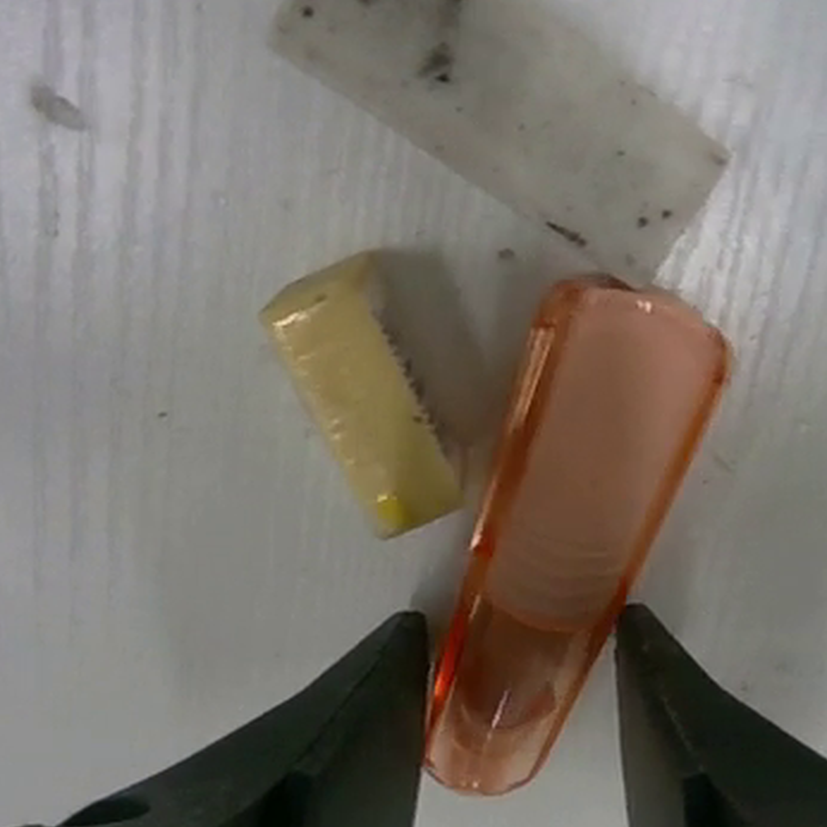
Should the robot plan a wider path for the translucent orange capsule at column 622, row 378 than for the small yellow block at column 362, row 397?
yes
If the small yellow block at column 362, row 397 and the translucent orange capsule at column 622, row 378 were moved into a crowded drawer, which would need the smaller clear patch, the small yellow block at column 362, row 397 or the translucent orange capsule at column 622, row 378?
the small yellow block
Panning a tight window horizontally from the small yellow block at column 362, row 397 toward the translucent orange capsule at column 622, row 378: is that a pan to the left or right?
right
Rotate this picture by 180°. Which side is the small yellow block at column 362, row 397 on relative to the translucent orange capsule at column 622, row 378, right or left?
right
